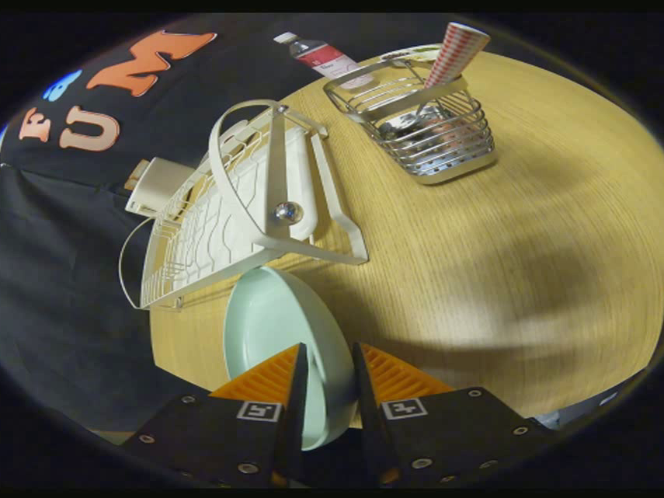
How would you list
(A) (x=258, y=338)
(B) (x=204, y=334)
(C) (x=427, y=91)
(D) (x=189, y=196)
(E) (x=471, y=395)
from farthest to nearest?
(D) (x=189, y=196) → (B) (x=204, y=334) → (A) (x=258, y=338) → (C) (x=427, y=91) → (E) (x=471, y=395)

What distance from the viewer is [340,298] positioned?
21.8 centimetres

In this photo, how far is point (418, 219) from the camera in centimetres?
19.3

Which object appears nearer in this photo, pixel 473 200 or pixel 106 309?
pixel 473 200

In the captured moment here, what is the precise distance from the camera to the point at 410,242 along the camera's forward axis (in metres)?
0.193

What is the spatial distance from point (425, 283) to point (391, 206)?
0.082 m

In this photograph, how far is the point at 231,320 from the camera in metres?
0.235

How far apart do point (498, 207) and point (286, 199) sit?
15.4cm

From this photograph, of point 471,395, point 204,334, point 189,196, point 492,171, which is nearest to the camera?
point 471,395

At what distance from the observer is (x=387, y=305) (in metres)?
0.188

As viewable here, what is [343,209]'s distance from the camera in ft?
0.787

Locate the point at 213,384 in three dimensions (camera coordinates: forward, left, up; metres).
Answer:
(0.297, 0.173, -0.229)

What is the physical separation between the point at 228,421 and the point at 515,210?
206 mm

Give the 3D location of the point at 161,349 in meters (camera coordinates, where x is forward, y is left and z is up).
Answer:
(0.481, 0.423, -0.282)

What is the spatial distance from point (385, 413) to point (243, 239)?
1.004 feet

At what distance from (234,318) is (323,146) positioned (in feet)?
0.793

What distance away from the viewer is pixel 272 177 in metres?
0.178

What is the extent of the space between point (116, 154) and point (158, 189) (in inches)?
15.16

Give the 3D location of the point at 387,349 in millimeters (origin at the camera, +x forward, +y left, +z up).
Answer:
(175, -43, -86)

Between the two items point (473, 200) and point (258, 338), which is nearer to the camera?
point (473, 200)

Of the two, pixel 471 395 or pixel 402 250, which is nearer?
pixel 471 395

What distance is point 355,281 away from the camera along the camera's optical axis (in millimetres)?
214

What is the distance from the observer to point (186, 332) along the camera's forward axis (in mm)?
392
